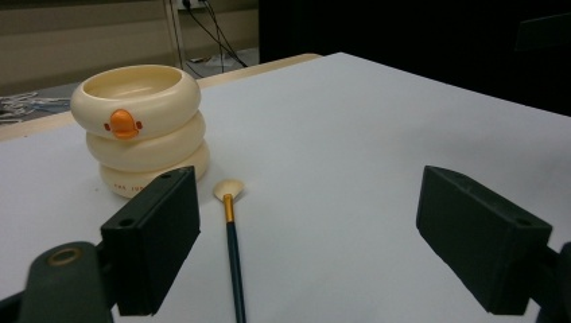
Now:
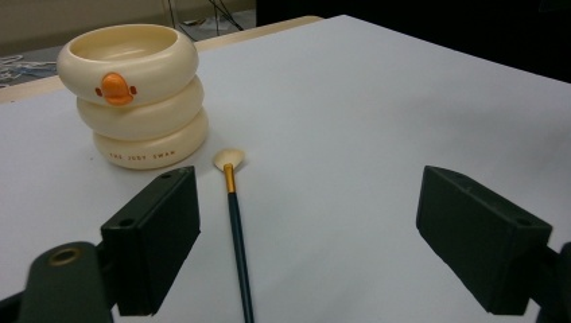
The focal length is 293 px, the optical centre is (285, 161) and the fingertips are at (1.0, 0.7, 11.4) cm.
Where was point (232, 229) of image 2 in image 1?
[230, 259]
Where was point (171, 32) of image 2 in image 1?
[177, 72]
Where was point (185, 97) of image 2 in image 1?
[187, 131]
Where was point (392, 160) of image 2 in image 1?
[390, 189]
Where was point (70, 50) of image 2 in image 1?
[83, 89]
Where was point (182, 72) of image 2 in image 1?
[185, 107]
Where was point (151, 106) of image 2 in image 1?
[155, 140]
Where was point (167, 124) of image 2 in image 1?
[170, 156]
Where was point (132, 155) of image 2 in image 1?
[135, 186]
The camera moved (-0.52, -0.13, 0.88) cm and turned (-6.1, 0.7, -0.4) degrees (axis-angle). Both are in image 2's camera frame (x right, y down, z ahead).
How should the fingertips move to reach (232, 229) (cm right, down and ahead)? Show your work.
In image 1: (230, 259)
Lens distortion: small
With the camera's turn undone = (230, 259) rotated by (6.1, -0.7, 0.4) degrees = (227, 225)
Shift in x = 227 − 232 = -5 px, too small to triangulate
Estimated depth ≈ 21.8 cm
Right of the camera = (x − centre x) × depth ÷ focal length = (232 − 285) × 21.8 ÷ 293 = -3.9 cm
Down from the camera = (y − centre y) × depth ÷ focal length = (229 − 161) × 21.8 ÷ 293 = 5.1 cm
Offset = (right, down, depth) − fingertips = (-3.9, 5.1, 21.8) − (1.0, 0.7, 11.4) = (-4.9, 4.4, 10.4) cm
Is that point where the fingertips would close? no
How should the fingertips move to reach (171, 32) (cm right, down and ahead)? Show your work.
In image 1: (177, 72)
Lens distortion: small
With the camera's turn undone = (177, 72) rotated by (6.1, -0.7, 0.4) degrees = (169, 35)
Shift in y = 35 − 32 = 3 px, too small to triangulate
Estimated depth ≈ 25.2 cm
Right of the camera = (x − centre x) × depth ÷ focal length = (171 − 285) × 25.2 ÷ 293 = -9.8 cm
Down from the camera = (y − centre y) × depth ÷ focal length = (32 − 161) × 25.2 ÷ 293 = -11.1 cm
Offset = (right, down, depth) − fingertips = (-9.8, -11.1, 25.2) − (1.0, 0.7, 11.4) = (-10.8, -11.8, 13.8) cm
Is that point where the fingertips would close? no
